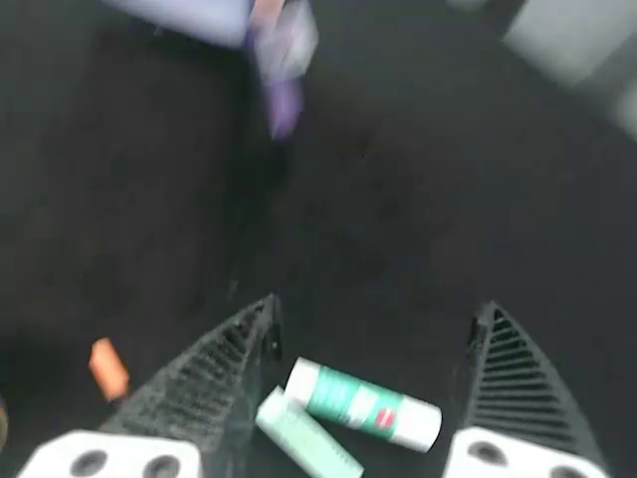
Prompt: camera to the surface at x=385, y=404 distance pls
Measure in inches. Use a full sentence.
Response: The estimated depth of the surface at x=385, y=404 from the camera is 10.0 in.

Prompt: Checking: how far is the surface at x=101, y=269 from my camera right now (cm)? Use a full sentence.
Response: The range from the camera to the surface at x=101, y=269 is 27.1 cm.

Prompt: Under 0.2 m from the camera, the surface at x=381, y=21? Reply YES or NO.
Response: NO.

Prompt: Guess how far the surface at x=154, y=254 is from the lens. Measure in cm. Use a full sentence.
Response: The range from the camera to the surface at x=154, y=254 is 27.8 cm.

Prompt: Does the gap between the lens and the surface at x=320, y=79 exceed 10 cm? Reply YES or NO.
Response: YES.

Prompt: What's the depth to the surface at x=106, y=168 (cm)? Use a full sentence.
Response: The surface at x=106, y=168 lies at roughly 29.7 cm from the camera.

